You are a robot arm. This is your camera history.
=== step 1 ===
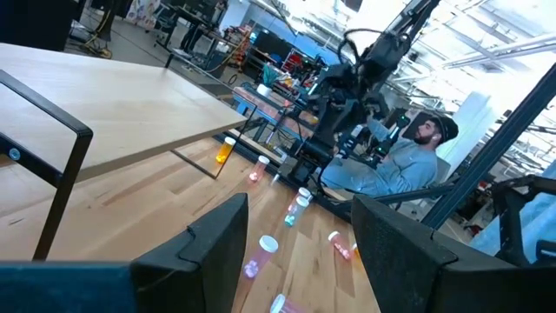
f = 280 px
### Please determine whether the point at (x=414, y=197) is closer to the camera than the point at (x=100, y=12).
yes

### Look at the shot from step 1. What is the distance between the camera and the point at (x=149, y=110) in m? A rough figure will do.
0.3m

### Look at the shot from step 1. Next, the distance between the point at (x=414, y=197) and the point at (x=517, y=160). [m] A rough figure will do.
4.4m

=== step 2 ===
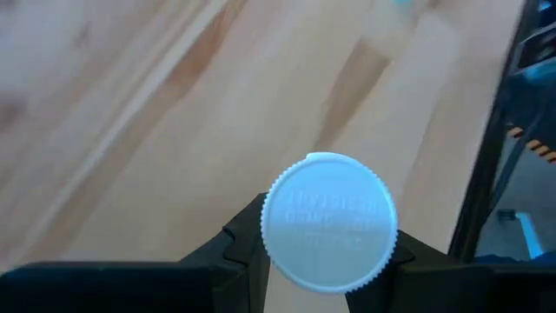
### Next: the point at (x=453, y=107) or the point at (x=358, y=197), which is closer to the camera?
the point at (x=358, y=197)

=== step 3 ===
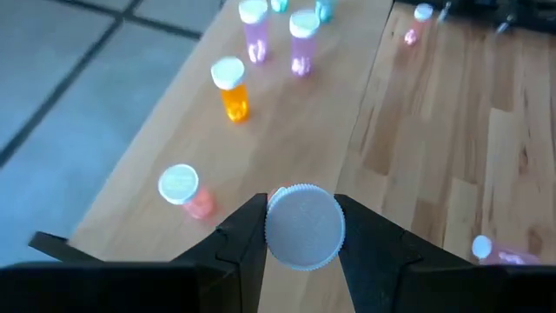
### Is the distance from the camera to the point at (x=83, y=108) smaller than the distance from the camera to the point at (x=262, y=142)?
no

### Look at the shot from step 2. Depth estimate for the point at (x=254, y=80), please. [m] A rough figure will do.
0.2m

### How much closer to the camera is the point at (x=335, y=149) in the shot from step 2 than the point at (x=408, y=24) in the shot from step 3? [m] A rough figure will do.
0.3m

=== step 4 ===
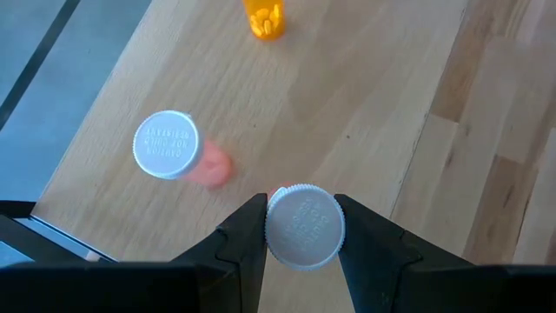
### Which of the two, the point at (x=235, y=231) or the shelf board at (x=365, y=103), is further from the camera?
the shelf board at (x=365, y=103)

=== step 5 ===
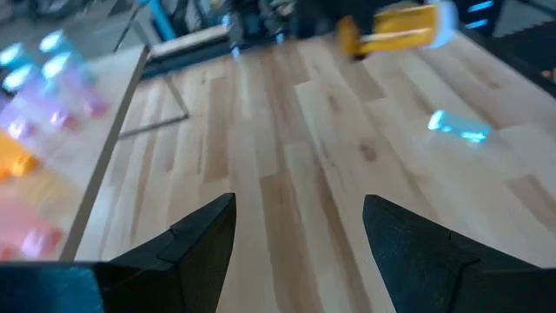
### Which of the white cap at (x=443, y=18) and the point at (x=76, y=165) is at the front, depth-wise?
the white cap at (x=443, y=18)

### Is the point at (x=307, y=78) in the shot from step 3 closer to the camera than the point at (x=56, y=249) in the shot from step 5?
no

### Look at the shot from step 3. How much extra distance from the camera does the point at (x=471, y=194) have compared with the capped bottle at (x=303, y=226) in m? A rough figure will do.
0.3m

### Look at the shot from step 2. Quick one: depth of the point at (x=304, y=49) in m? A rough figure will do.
0.2m

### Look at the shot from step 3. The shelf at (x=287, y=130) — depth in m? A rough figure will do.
0.3m

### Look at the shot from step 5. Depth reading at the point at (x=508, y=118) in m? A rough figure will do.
0.4m

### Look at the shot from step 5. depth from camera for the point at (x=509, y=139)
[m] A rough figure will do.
0.3m

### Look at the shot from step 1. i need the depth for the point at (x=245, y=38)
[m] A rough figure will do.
4.6m

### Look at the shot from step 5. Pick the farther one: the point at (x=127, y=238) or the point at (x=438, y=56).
the point at (x=438, y=56)

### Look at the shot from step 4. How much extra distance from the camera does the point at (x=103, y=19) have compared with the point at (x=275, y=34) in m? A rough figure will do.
1.2m

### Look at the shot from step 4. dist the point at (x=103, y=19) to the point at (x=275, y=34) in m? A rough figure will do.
1.6m

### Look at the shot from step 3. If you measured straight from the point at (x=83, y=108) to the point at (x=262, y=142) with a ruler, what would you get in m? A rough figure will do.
1.6m

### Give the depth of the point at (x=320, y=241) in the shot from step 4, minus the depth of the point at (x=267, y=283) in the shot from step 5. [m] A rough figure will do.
-0.2m

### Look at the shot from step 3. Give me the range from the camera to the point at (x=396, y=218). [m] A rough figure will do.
0.4m

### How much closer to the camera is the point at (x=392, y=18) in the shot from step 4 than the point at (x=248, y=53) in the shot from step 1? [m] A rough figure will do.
4.5m

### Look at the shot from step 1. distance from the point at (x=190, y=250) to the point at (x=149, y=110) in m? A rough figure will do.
0.3m

